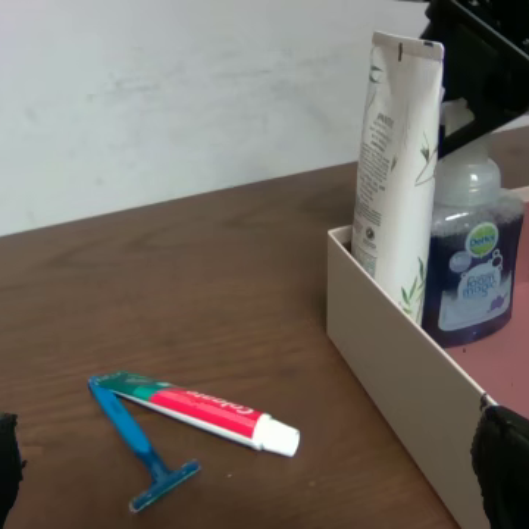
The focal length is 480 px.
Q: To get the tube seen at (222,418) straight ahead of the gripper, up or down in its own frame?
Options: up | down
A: down
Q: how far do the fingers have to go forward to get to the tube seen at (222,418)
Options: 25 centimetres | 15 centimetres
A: 15 centimetres
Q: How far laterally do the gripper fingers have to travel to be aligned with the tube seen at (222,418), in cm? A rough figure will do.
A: 1 centimetre to the left
